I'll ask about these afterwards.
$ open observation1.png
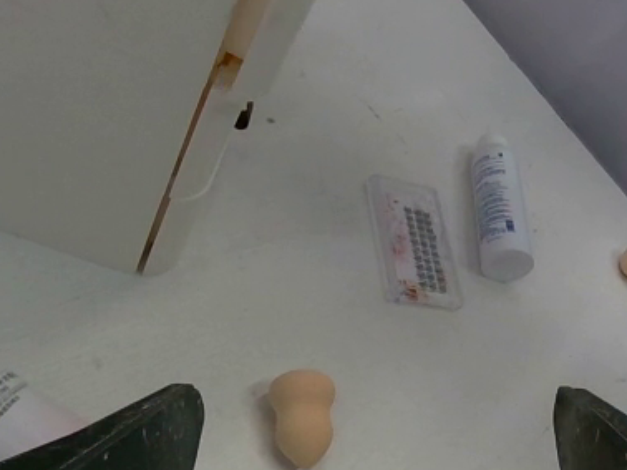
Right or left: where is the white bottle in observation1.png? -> right
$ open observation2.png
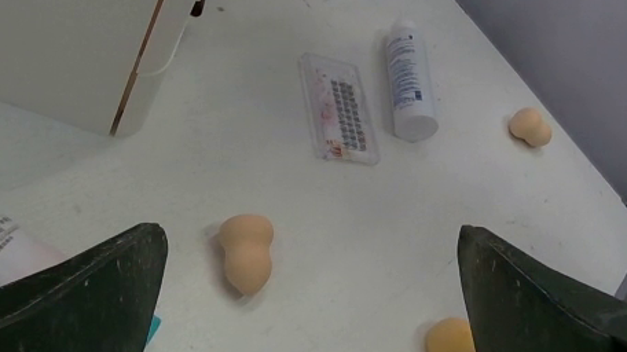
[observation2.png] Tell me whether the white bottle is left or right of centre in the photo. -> right
